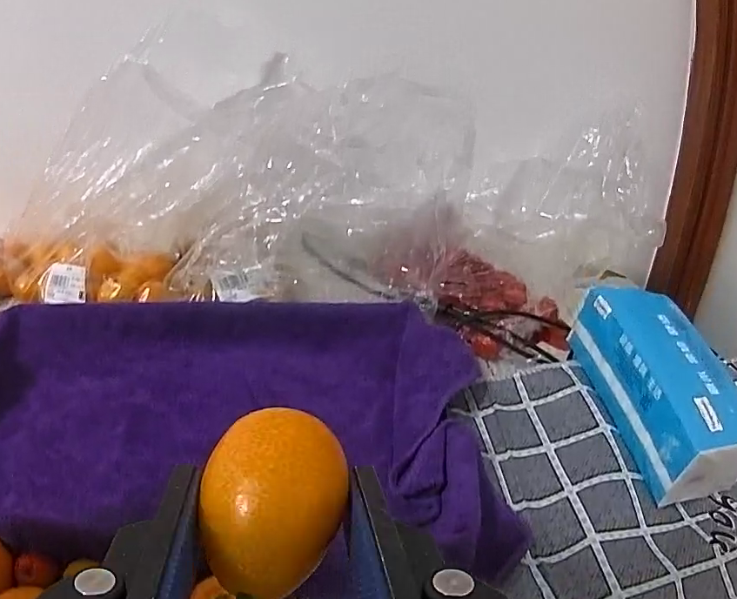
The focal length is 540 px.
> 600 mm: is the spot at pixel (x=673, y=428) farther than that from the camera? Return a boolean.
false
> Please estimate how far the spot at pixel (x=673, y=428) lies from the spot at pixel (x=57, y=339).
Somewhere around 435 mm.
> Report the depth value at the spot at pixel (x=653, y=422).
It's about 298 mm away.
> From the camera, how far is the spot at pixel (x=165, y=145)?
Around 422 mm.
